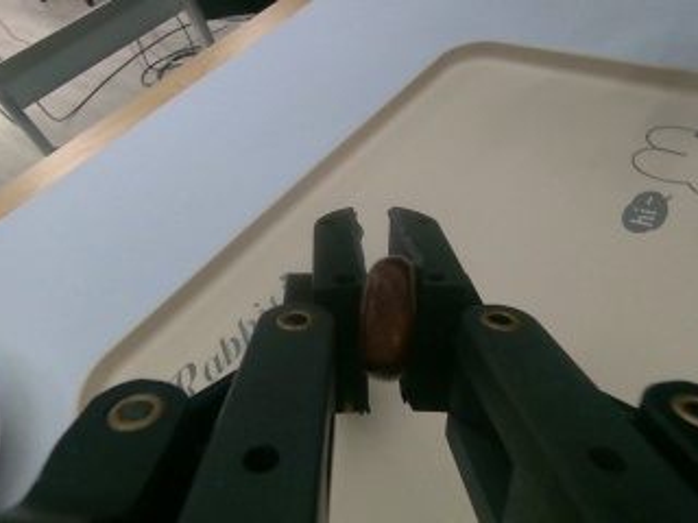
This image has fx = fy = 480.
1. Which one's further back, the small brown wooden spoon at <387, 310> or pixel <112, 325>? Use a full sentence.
When the small brown wooden spoon at <387, 310> and pixel <112, 325> are compared by camera distance, the farther is pixel <112, 325>.
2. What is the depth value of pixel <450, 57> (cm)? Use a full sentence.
The z-distance from the camera to pixel <450, 57> is 36.8cm.
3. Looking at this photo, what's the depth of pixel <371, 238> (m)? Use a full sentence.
From the viewpoint of this photo, pixel <371, 238> is 0.275m away.
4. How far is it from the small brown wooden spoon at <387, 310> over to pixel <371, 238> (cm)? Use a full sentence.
A straight line from the small brown wooden spoon at <387, 310> to pixel <371, 238> would be 19.2cm long.
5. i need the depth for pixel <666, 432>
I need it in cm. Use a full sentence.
Pixel <666, 432> has a depth from the camera of 5.9cm.
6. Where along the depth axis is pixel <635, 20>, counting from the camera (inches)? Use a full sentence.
The distance from the camera to pixel <635, 20> is 14.1in.
